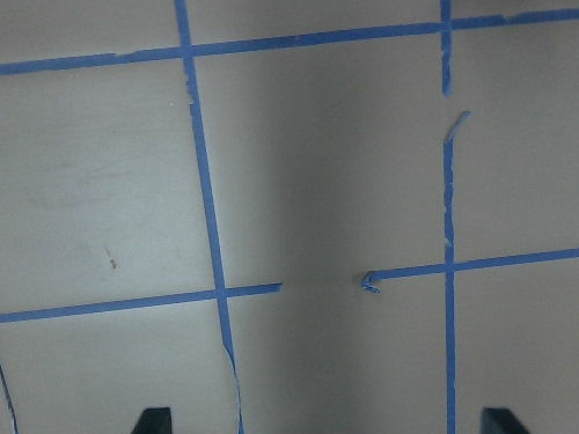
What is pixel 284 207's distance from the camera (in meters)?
0.536

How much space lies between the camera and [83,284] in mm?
537

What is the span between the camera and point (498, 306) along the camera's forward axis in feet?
1.916

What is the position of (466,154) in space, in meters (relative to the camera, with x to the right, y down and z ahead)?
(0.176, -0.062, 0.538)

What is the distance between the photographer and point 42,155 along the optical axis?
1.649 ft

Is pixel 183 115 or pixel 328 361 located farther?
pixel 328 361

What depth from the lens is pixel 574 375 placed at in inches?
24.20

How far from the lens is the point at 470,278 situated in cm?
57.3

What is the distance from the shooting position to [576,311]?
1.949 feet

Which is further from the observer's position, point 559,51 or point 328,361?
point 328,361

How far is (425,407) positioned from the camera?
60.8cm

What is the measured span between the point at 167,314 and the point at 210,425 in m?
0.141

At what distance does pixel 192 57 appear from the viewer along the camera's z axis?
0.493 metres

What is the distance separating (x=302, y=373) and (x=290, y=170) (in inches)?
8.85

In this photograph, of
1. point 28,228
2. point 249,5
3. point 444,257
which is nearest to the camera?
point 249,5

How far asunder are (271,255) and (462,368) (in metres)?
0.255

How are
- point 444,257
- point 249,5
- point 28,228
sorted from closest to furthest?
point 249,5 < point 28,228 < point 444,257

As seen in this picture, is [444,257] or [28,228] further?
[444,257]

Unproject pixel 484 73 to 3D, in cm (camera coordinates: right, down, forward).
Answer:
(18.7, -13.8, 52.0)

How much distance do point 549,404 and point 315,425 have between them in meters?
0.275

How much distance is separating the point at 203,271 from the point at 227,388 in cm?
13.8

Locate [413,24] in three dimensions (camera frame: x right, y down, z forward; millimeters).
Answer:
(116, -179, 503)

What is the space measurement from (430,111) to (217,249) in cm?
25.0
